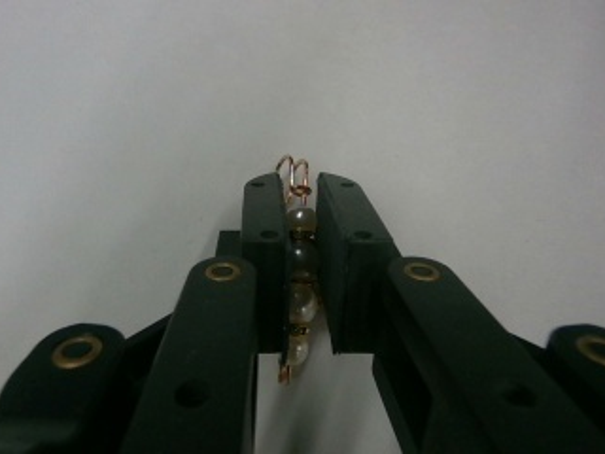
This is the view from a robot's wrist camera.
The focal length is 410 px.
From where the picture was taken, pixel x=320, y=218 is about 9.7 cm away.
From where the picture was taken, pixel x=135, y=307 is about 10.6 cm away.
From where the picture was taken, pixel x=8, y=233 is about 10.9 cm away.
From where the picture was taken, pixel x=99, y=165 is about 11.7 cm away.
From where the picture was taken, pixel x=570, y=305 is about 11.3 cm away.
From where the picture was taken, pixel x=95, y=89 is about 12.5 cm away.
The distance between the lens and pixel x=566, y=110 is 13.1 cm.
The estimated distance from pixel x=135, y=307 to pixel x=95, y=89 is 7.1 cm.
